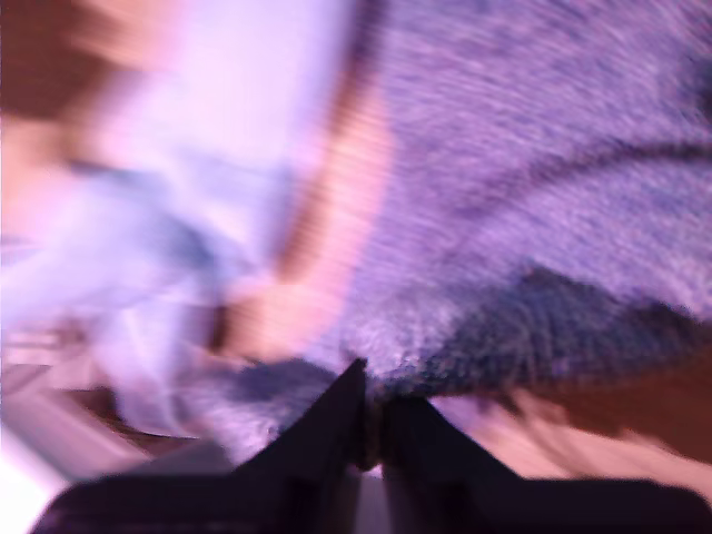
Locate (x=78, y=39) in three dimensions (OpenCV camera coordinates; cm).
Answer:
(-13.9, -11.2, 24.5)

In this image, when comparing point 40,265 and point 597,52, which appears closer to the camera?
point 597,52

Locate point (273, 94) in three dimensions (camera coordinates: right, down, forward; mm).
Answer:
(-34, -66, 190)

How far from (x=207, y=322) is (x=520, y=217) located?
0.14 meters

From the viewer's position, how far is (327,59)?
18.1 centimetres

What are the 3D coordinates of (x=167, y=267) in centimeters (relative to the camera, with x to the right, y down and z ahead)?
(-7.7, -0.1, 19.9)

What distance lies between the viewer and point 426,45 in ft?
0.54

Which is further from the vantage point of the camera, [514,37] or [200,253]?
[200,253]

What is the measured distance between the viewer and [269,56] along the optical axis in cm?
18.7

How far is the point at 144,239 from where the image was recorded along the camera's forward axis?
197mm

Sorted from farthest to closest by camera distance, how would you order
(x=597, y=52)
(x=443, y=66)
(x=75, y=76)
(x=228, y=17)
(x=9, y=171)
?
(x=9, y=171) → (x=75, y=76) → (x=228, y=17) → (x=443, y=66) → (x=597, y=52)

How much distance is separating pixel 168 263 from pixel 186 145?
0.159ft

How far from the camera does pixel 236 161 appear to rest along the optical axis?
7.81 inches

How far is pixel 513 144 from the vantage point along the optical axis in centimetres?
15.4

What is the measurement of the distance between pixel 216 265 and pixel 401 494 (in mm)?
133

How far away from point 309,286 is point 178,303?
56mm

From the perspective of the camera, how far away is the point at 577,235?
0.15m

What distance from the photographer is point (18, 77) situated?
27.0cm

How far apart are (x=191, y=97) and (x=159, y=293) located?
0.261 feet

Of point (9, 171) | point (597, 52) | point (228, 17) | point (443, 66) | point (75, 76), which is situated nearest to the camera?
point (597, 52)

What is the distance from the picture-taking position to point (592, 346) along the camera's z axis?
5.95 inches

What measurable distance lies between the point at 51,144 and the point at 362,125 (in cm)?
17.9
